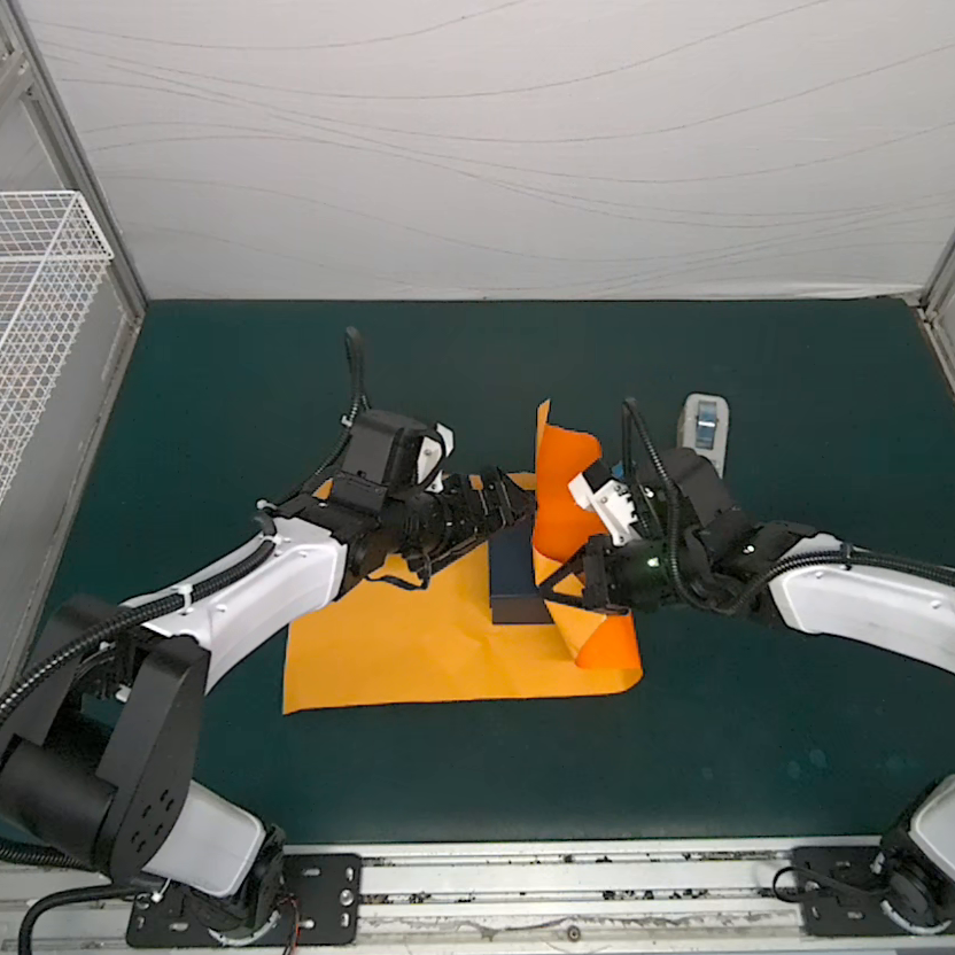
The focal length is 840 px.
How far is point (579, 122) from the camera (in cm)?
104.9
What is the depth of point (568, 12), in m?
0.94
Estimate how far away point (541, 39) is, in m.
0.96
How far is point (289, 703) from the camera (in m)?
0.87
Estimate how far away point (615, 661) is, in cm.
83.1
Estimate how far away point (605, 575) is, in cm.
75.9
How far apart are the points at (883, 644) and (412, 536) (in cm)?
39.3
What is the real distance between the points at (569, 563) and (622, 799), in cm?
23.5
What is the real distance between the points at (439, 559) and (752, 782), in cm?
37.9
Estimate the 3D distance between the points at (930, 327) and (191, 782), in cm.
116.8
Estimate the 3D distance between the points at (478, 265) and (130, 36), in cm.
52.2
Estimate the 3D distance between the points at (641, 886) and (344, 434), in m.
0.49
